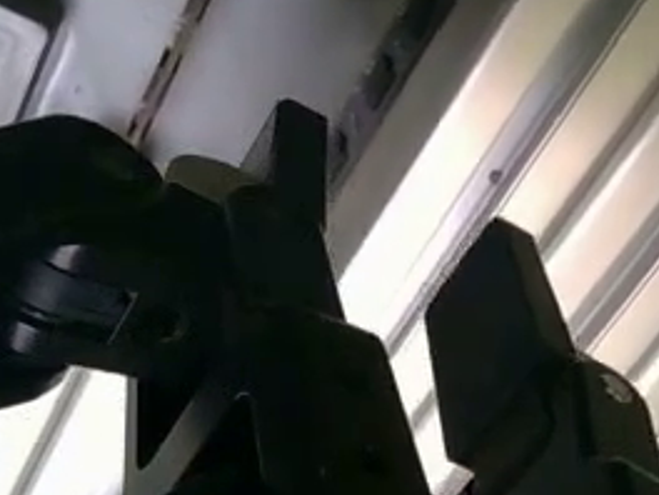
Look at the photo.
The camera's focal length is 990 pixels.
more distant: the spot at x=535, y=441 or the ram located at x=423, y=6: The ram located at x=423, y=6
